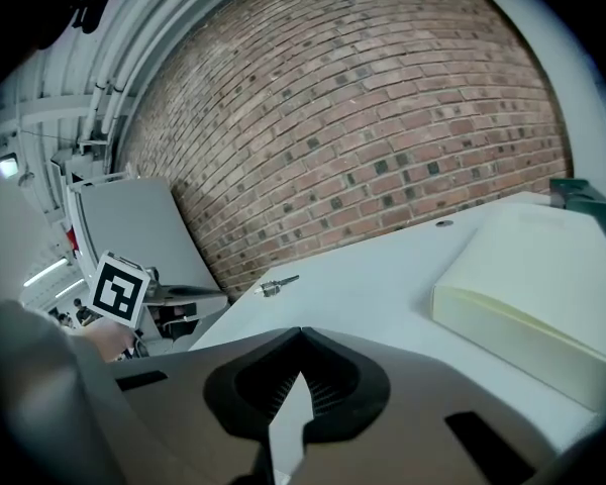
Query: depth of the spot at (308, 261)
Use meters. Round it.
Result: 0.62
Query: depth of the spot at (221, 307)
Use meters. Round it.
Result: 0.22
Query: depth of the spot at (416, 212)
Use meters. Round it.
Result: 0.48
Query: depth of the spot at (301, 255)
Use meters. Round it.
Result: 0.68
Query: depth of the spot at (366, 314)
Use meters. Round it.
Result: 0.23
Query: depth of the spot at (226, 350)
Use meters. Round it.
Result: 0.07
